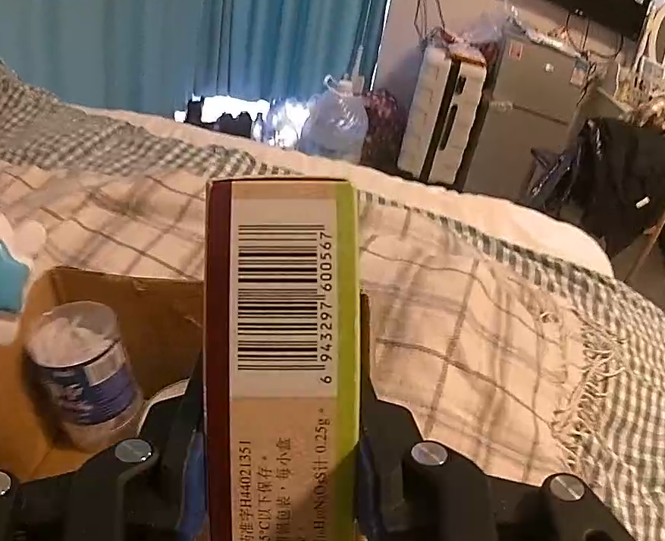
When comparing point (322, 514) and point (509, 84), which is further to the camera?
point (509, 84)

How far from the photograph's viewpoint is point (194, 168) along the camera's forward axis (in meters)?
0.63

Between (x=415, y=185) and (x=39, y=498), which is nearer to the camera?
(x=39, y=498)

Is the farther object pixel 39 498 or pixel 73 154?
pixel 73 154

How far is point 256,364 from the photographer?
3.44 inches

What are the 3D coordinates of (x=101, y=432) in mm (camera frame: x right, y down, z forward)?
(-146, 108, 264)

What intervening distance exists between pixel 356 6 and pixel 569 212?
152.5 centimetres

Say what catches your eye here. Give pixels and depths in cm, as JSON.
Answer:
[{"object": "blue-labelled jar", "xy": [87, 379], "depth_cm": 24.5}]

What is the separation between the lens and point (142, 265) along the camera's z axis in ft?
1.35

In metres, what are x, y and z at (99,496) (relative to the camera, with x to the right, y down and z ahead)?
(-0.036, 0.037, 0.062)

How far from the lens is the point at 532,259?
1.979 ft

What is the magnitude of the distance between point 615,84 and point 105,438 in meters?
2.44

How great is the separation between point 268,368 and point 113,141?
0.71 m

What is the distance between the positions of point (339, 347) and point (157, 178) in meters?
0.46

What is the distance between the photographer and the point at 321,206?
93 millimetres

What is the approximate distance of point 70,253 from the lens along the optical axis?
0.41m

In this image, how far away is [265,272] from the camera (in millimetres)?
90

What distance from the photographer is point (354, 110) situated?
1810 millimetres
